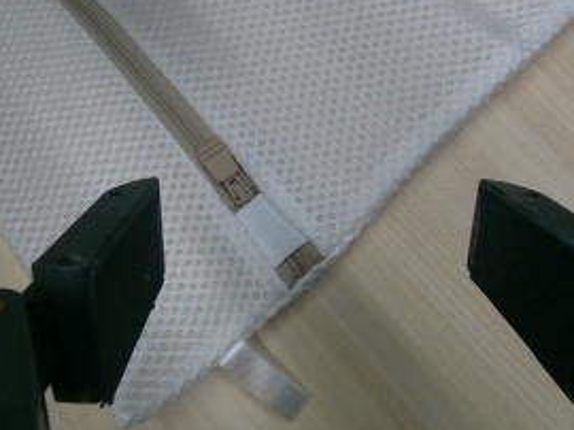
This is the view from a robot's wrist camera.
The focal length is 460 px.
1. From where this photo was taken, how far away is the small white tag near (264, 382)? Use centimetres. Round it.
16
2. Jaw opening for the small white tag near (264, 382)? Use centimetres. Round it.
1
